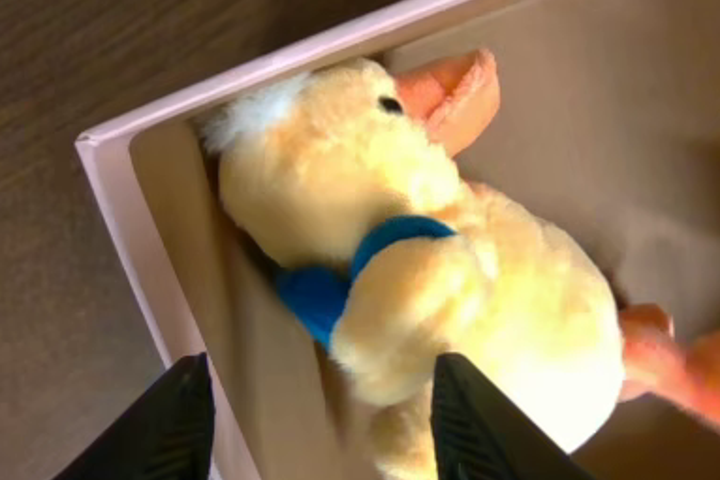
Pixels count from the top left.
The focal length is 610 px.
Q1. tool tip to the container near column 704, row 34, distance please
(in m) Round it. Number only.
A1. 0.15

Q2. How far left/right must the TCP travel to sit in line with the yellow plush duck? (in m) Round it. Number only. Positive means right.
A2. 0.02

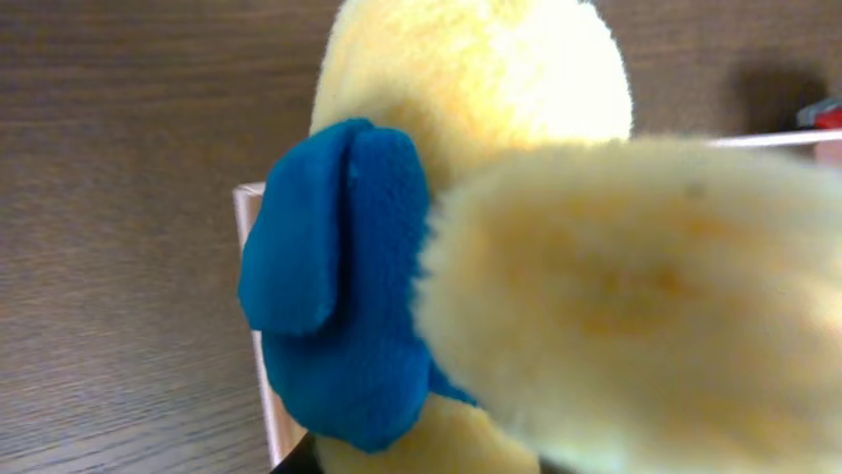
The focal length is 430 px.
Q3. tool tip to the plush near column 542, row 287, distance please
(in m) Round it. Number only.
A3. 0.05

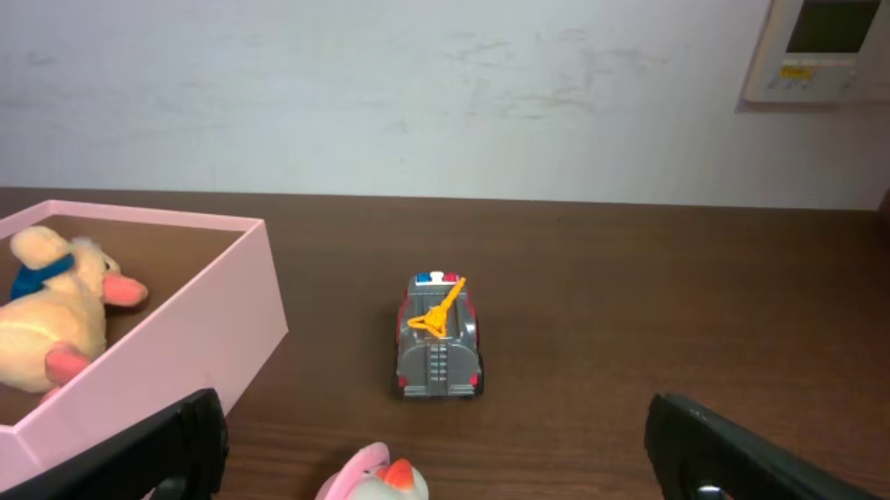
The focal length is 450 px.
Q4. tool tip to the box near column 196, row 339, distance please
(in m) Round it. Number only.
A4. 0.22

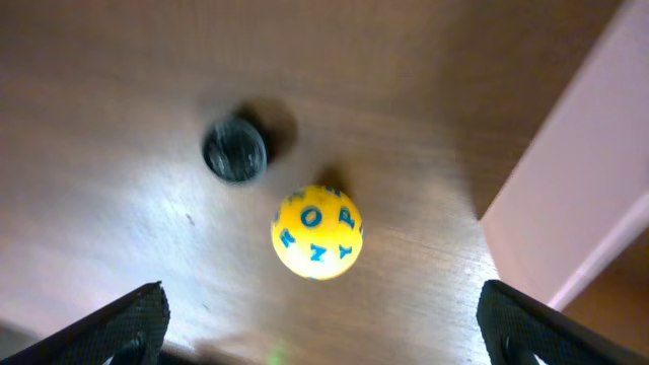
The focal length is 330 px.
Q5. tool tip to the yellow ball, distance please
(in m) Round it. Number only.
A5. 0.11

